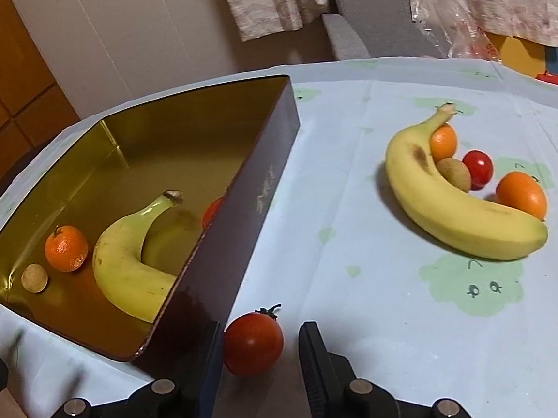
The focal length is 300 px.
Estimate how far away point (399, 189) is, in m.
0.161
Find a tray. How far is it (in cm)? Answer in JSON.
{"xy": [212, 141], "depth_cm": 29.9}
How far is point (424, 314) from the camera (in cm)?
13.1
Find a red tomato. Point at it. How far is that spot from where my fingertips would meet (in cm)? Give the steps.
Where the fingertips would meet: pixel (263, 333), depth ≈ 12.9 cm
Red tomato: pixel (252, 337), depth ≈ 11.6 cm
Ahead = object depth - fingertip depth = 11.6 - 12.9 = -1.3 cm
Right of the fingertips ≈ -0.4 cm
Down from the fingertips ≈ -0.2 cm
Straight-line distance = √(ahead² + right² + down²) = √((-1.3)² + (-0.4)² + (-0.2)²) = 1.4 cm
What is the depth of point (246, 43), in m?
1.029
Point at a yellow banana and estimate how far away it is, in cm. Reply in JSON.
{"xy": [470, 224], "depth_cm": 13.0}
